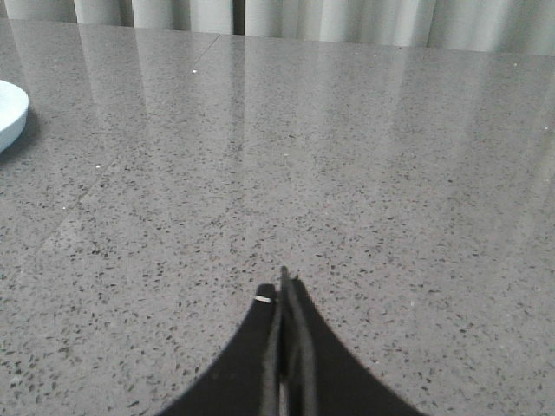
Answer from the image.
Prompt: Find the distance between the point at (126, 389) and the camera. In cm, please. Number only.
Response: 15.6

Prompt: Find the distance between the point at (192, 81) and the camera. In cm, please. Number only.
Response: 45.5

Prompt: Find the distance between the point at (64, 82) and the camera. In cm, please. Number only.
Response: 43.2

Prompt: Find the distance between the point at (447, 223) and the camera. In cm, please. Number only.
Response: 25.5

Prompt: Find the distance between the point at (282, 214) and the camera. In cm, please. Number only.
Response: 25.4

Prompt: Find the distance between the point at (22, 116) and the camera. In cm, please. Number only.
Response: 30.9

